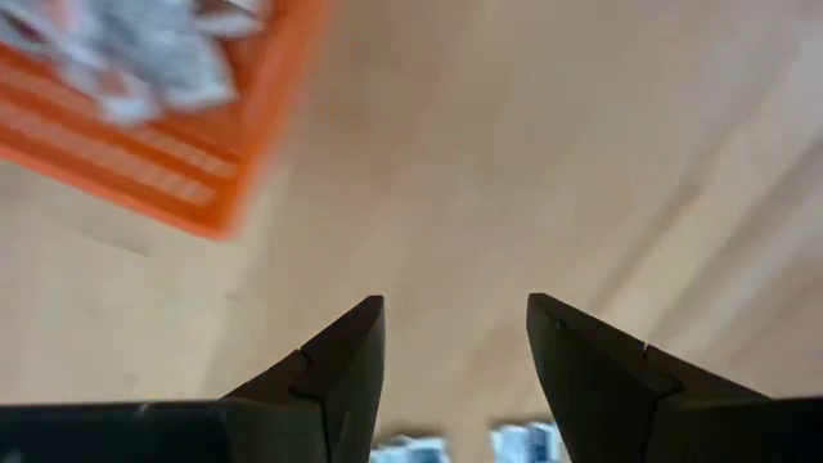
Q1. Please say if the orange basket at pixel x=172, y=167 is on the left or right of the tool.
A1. Left, as far as I can tell.

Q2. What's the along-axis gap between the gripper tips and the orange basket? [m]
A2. Approx. 0.061 meters.

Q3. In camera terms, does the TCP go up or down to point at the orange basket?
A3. Nudge it up.

